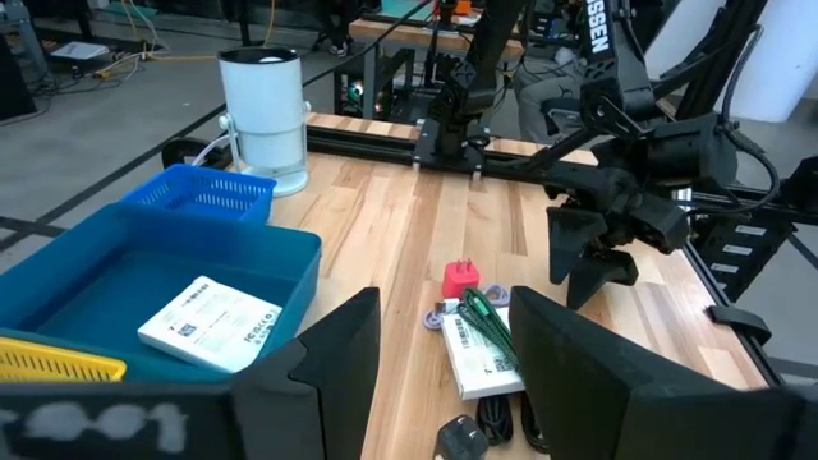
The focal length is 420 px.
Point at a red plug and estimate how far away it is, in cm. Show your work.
Position in the image: (462, 275)
Opposite edges: (444, 279), (478, 279)
Size in pixels = 478 − 444 = 34 px
Actual size ≈ 3.8 cm
Depth = focal length × actual size / size in pixels = 420 × 3.8 / 34 = 46.9 cm
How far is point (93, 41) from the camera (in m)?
3.855
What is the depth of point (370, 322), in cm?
8.7
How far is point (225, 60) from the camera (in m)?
0.520
